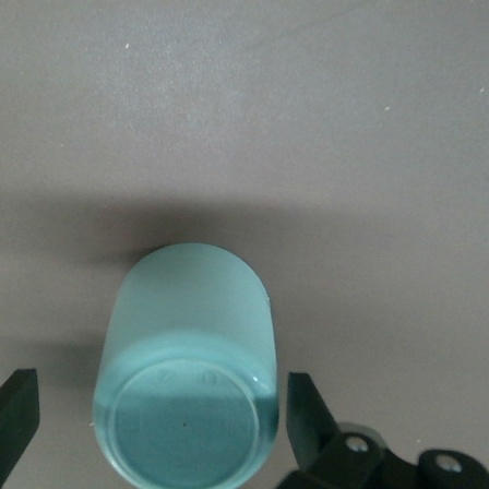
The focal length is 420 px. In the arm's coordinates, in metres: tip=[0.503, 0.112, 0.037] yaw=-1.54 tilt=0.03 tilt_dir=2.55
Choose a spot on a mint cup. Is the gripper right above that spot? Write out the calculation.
Mint cup: at (187, 376)
Where the gripper would land: (167, 382)
Gap right in the picture ≈ 0.010 m
Gap up in the picture ≈ 0.025 m
Picture right, in the arm's axes = (cos(yaw), sin(yaw)) = (cos(-1.54), sin(-1.54)) = (0.031, -1.000)
Picture up, in the arm's axes = (-sin(yaw), cos(yaw)) = (1.000, 0.031)
Move = gap right * picture right + gap up * picture up = 0.010 * (0.031, -1.000) + 0.025 * (1.000, 0.031) = (0.025, -0.009) m
Goal = tip + move = (0.503, 0.112) + (0.025, -0.009) = (0.528, 0.103) m
Distance to move = sqrt(0.025^2 + (-0.009)^2) = 0.027 m
Lined up (within 0.02 m)? 0.027 >= 0.02, so no
